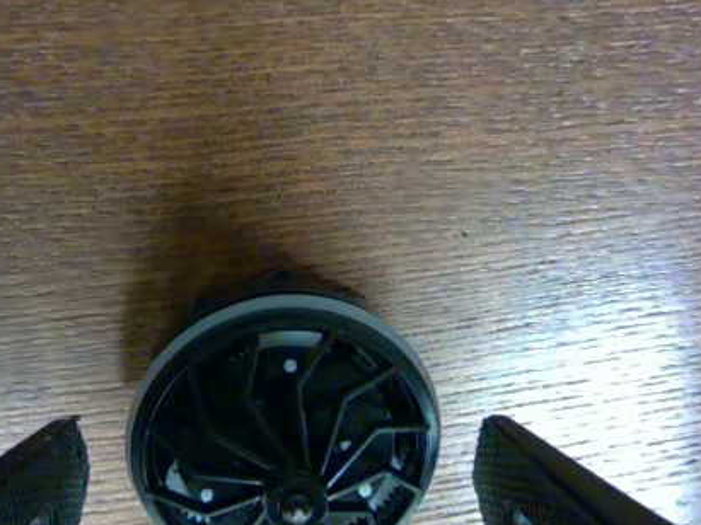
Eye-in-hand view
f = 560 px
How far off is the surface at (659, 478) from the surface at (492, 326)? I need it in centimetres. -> roughly 5.8 centimetres
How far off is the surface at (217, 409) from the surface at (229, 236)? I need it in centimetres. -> roughly 3.5 centimetres
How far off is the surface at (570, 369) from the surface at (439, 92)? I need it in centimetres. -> roughly 6.6 centimetres
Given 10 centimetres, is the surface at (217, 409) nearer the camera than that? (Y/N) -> Y
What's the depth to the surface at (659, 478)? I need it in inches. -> roughly 5.4 inches
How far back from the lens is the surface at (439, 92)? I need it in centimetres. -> roughly 10.7 centimetres
